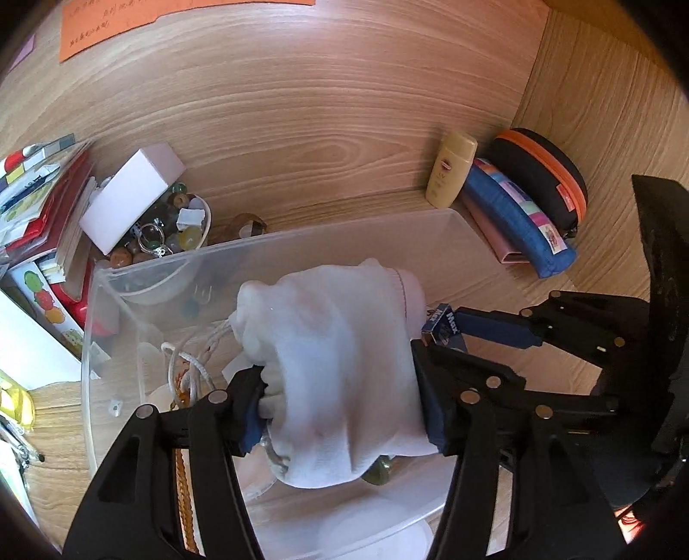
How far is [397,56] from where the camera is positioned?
0.175 m

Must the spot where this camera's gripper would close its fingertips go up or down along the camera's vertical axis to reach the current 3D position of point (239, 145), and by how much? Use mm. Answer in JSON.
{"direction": "up", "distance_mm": 147}

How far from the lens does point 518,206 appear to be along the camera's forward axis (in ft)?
0.798

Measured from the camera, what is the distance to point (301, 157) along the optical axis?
0.743ft

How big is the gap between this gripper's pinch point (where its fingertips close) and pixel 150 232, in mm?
142

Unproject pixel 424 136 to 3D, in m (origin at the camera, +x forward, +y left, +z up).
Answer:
(0.263, -0.095, 0.166)

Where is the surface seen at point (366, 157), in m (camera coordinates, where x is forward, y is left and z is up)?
(0.259, -0.026, 0.130)

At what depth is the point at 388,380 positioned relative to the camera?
89mm

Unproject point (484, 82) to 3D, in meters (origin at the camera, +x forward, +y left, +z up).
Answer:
(0.222, -0.174, 0.243)

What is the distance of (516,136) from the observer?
0.251m

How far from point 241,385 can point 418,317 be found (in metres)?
0.080

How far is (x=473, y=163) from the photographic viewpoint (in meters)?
0.281

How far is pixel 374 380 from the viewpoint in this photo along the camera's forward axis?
8.8cm

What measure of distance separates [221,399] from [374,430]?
0.171ft

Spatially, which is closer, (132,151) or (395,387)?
(395,387)

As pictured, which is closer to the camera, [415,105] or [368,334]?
[368,334]

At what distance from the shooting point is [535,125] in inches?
9.98

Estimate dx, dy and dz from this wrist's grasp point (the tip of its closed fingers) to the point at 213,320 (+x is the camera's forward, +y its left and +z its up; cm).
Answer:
(3.8, 9.0, 0.7)

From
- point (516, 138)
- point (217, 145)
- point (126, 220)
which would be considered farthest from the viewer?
point (516, 138)

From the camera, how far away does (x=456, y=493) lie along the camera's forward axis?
0.039m

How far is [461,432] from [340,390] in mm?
42

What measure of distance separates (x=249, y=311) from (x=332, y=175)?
203mm

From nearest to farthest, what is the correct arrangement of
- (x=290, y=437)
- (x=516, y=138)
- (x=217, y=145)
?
(x=290, y=437), (x=217, y=145), (x=516, y=138)

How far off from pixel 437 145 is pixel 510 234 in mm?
137

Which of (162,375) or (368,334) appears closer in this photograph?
(368,334)

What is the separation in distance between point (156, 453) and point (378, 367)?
8.0cm

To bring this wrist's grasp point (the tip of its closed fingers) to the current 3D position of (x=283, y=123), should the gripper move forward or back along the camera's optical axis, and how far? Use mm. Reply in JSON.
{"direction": "forward", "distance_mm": 62}
